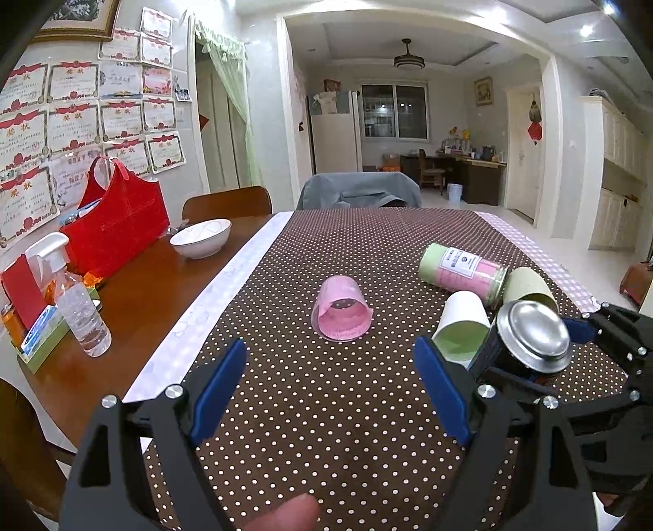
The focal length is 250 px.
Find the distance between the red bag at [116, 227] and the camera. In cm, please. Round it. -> The red bag at [116, 227] sits about 57 centimetres away.
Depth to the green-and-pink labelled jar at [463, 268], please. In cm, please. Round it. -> 32 centimetres or so.
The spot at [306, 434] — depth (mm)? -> It's roughly 196 millimetres from the lens.
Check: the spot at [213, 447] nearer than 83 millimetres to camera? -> No
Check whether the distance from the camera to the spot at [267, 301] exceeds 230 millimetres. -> Yes
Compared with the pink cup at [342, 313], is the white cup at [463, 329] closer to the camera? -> Yes
